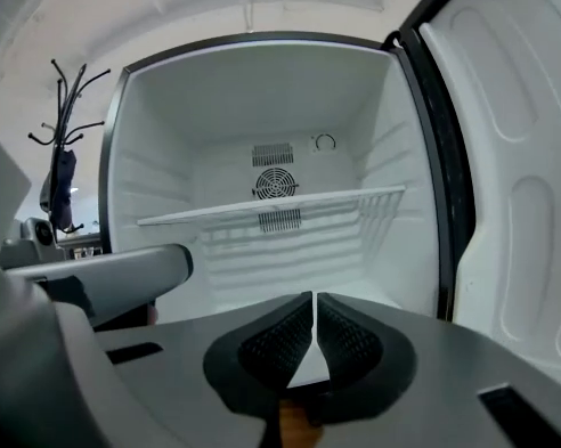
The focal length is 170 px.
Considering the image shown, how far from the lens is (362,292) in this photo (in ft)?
1.088

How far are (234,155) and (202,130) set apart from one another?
0.089 meters

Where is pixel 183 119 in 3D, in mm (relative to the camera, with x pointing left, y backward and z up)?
(198, -288, 196)

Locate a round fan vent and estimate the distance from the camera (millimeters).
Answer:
(273, 184), 374 millimeters

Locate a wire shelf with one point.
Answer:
(276, 205)

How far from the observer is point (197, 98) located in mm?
248

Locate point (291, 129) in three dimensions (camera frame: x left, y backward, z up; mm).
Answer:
(-20, -363, 218)

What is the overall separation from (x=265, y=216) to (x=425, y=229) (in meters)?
0.302

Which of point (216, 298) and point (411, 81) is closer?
point (411, 81)

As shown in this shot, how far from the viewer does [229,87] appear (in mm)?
234

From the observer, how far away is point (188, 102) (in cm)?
25.1

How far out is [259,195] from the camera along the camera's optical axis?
375 millimetres

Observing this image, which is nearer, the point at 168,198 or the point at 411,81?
the point at 411,81

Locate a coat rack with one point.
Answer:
[66,140]

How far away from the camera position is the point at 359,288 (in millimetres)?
344

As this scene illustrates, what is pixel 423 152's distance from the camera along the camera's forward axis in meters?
0.158

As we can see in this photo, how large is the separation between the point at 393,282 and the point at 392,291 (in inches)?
0.86

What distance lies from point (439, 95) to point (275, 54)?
8.78 inches

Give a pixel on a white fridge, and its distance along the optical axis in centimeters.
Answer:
(278, 130), 36.5 centimeters

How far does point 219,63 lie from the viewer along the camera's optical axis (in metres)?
0.188

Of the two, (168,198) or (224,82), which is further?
(168,198)
